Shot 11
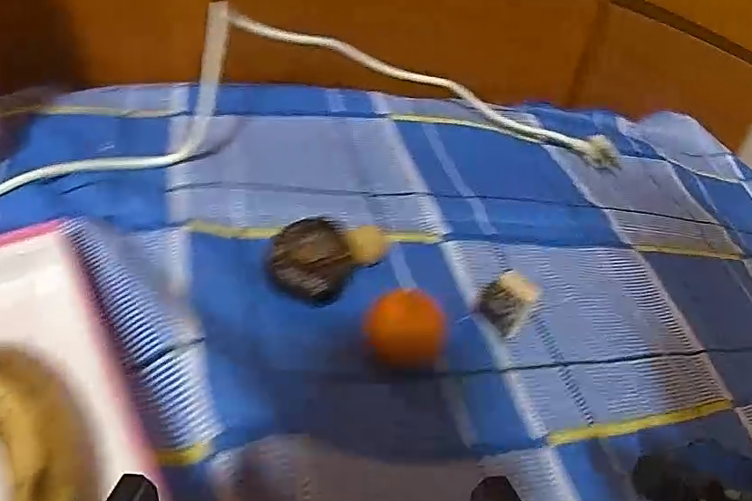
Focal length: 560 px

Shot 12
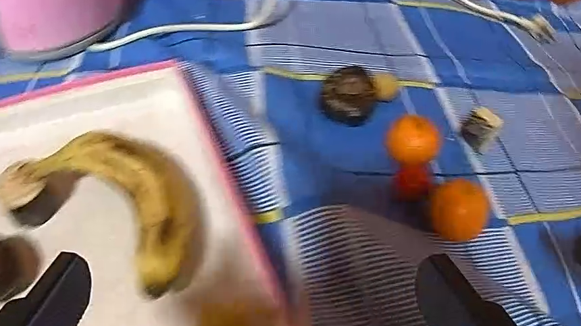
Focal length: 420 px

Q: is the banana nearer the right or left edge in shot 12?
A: Left.
